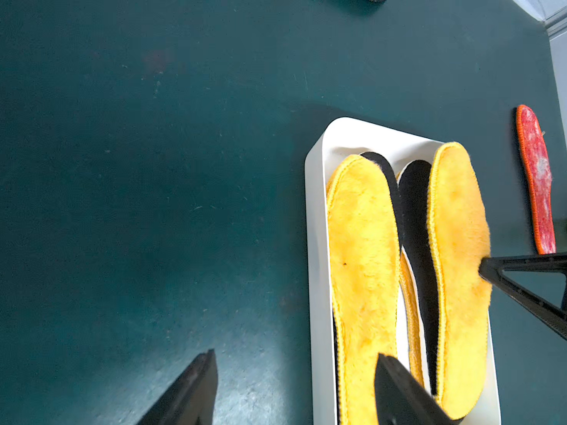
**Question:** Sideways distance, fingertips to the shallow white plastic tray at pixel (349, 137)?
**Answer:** For the shallow white plastic tray at pixel (349, 137): 42 mm right.

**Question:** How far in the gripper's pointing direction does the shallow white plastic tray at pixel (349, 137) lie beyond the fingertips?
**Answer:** Looks like 160 mm.

